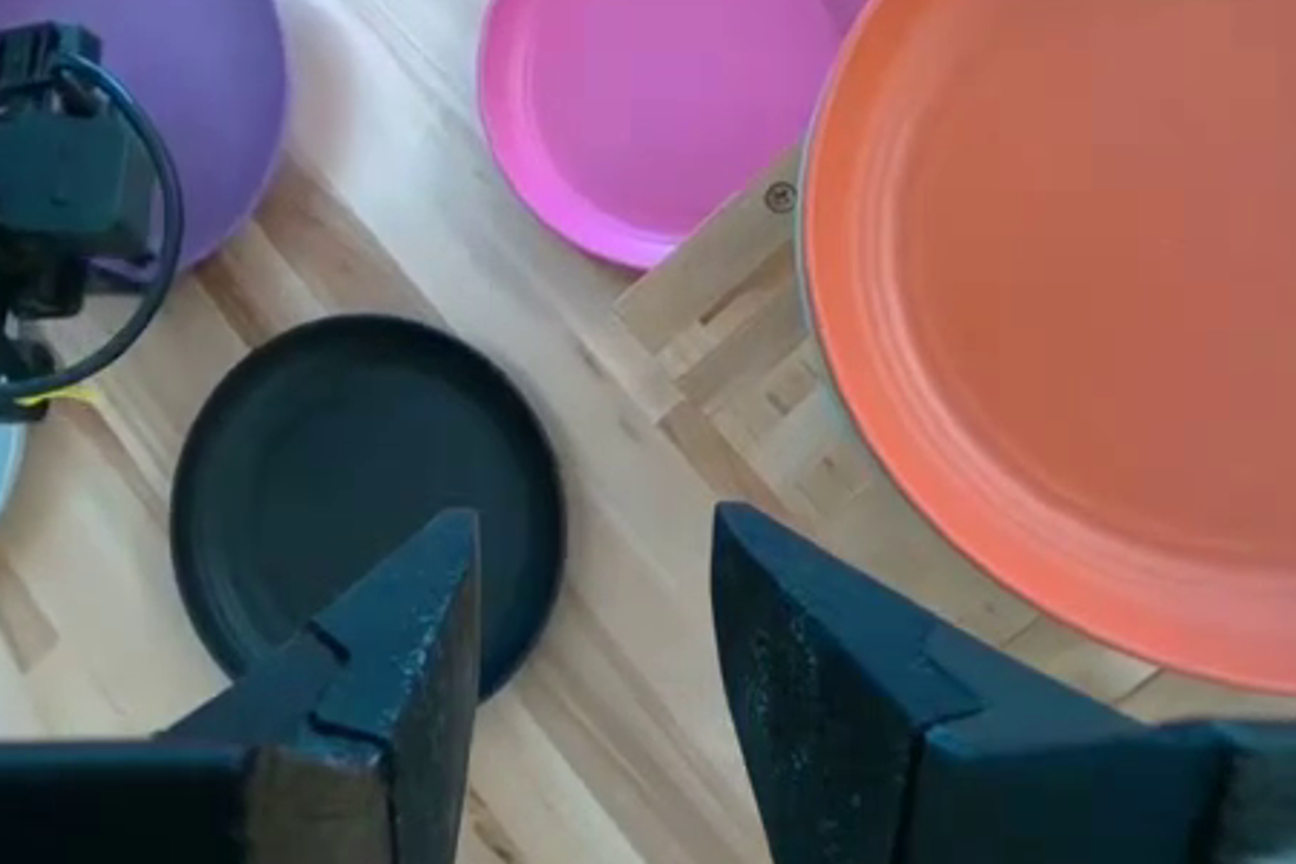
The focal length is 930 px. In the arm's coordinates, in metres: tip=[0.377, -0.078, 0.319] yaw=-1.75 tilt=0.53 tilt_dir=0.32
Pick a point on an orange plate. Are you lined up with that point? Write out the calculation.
Orange plate: pixel (1141, 272)
Spot straight below the gripper: (731, 502)
Offset right in the image ~ 0.100 m
Offset up in the image ~ 0.055 m
Image right, in the arm's axes = (cos(yaw), sin(yaw)) = (cos(-1.75), sin(-1.75)) = (-0.178, -0.984)
Image up, in the arm's axes = (-sin(yaw), cos(yaw)) = (0.984, -0.178)
Move = offset right * image right + offset up * image up = 0.100 * (-0.178, -0.984) + 0.055 * (0.984, -0.178) = (0.036, -0.108) m
Goal = tip + move = (0.377, -0.078) + (0.036, -0.108) = (0.413, -0.186) m
Distance to move = sqrt(0.036**2 + (-0.108)**2) = 0.114 m
Lined up (within 0.02 m)? 0.114 >= 0.02, so no
